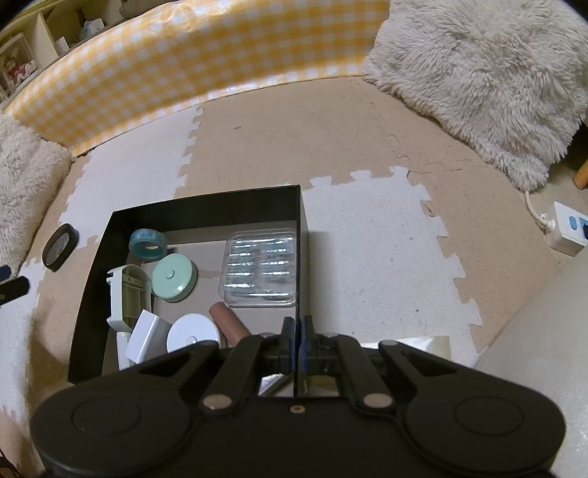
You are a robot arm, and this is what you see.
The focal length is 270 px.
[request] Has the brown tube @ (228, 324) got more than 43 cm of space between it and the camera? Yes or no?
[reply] no
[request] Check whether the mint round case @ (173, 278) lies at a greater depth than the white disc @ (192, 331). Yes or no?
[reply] yes
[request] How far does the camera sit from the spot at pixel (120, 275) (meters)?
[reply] around 0.203 m
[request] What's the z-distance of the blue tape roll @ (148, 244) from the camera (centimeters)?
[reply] around 25.9 cm
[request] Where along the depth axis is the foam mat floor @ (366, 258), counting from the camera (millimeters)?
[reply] around 246 mm
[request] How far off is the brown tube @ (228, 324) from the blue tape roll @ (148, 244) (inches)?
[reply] around 5.2 in
